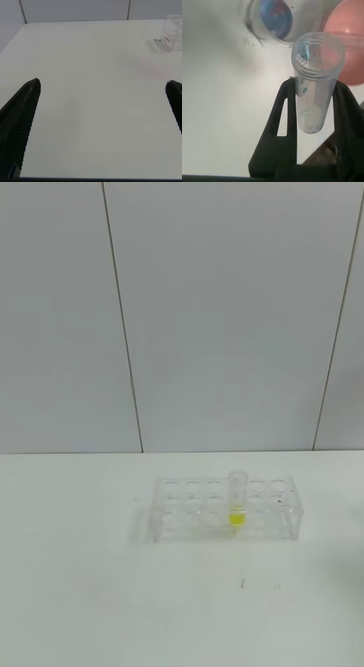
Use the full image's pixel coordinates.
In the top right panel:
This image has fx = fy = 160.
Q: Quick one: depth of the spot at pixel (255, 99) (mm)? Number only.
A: 319
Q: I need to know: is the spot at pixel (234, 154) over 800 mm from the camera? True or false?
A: False.
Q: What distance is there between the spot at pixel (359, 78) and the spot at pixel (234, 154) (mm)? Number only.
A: 284
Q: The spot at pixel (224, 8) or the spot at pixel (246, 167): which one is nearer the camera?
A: spot at pixel (224, 8)
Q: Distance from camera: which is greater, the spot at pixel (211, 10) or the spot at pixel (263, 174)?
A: spot at pixel (211, 10)
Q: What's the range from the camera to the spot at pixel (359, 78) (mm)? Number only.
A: 291
